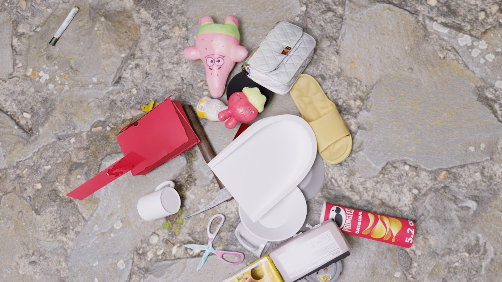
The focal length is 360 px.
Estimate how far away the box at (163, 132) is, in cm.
109.4
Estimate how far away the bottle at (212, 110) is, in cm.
100.2
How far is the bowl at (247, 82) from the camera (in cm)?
100.0
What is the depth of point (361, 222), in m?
0.874
